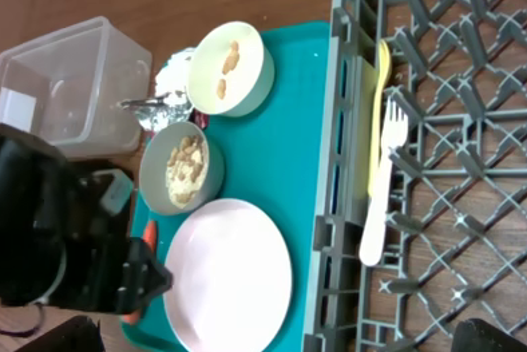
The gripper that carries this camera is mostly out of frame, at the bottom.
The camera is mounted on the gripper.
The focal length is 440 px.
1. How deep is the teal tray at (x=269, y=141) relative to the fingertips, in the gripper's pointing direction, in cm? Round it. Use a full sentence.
Depth-wise, along the approach, the teal tray at (x=269, y=141) lies in front of the fingers by 42 centimetres.
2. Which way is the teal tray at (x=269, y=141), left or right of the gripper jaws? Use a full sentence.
To reach the teal tray at (x=269, y=141), the hand has to go left.
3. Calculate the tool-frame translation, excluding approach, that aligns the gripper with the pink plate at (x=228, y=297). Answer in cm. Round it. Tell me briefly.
Move the gripper 6 centimetres left and 26 centimetres down.
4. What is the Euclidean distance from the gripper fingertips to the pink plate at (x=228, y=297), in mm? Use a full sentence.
The distance separating the pink plate at (x=228, y=297) from the fingertips is 430 millimetres.
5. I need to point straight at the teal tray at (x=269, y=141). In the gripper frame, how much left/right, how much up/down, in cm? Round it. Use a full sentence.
It's 1 centimetre left and 10 centimetres down in the gripper's frame.
